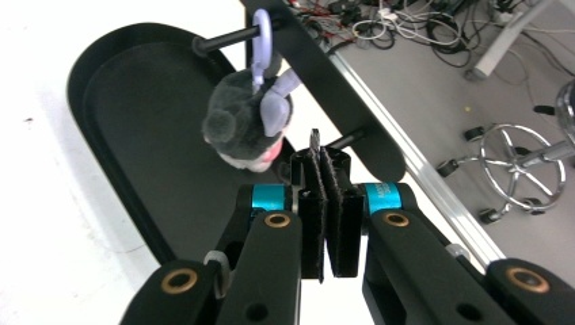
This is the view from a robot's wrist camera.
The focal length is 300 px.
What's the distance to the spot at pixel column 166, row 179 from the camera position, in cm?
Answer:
28.5
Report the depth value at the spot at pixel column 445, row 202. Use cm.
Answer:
106.7
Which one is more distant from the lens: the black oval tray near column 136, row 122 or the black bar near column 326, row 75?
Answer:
black oval tray
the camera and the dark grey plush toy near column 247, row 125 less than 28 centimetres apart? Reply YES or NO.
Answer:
YES.
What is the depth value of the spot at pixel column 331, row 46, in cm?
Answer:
123.5
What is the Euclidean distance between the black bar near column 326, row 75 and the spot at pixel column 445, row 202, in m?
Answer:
1.107
